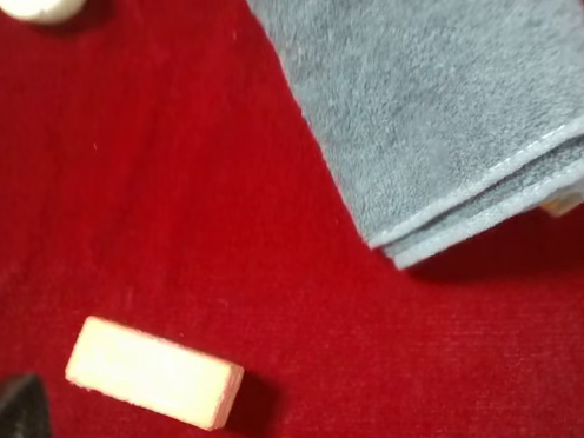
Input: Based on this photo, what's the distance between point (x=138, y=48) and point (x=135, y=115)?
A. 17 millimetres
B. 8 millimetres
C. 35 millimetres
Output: C
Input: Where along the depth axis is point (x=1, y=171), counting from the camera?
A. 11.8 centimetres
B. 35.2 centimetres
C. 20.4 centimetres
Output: B
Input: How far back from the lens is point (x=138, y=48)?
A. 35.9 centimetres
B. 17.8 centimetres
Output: A
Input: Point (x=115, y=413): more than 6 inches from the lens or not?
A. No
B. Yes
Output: B
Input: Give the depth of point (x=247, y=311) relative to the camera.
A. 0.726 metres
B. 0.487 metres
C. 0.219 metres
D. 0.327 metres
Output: D
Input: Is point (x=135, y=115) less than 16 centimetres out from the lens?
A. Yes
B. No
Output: B
